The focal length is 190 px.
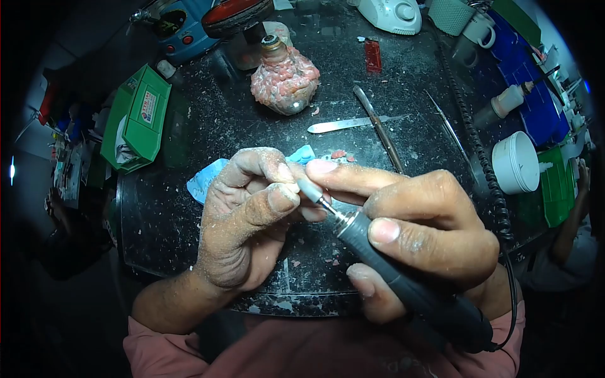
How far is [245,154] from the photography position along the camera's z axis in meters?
0.115

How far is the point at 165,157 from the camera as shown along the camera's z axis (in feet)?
0.823

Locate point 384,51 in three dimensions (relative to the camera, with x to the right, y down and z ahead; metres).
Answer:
(0.126, -0.231, 0.238)

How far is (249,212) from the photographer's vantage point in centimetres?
10.8

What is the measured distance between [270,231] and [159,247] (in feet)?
0.740

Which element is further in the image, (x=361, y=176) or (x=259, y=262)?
(x=259, y=262)

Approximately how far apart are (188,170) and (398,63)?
1.186 feet

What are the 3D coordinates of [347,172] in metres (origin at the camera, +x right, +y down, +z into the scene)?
(0.019, -0.009, 0.093)

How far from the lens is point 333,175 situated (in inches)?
3.62

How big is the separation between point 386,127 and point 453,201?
18.6cm

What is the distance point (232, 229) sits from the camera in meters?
0.108

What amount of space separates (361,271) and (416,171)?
0.606 ft

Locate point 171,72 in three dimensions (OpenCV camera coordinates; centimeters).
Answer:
(-27.9, -24.6, 26.7)

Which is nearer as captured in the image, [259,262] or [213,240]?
[213,240]

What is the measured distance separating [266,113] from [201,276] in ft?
0.687

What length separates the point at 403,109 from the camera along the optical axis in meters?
0.223

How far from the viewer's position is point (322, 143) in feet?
0.751

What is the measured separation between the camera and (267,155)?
4.11 inches

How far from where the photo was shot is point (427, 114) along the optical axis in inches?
8.69

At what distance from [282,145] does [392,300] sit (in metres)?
0.205
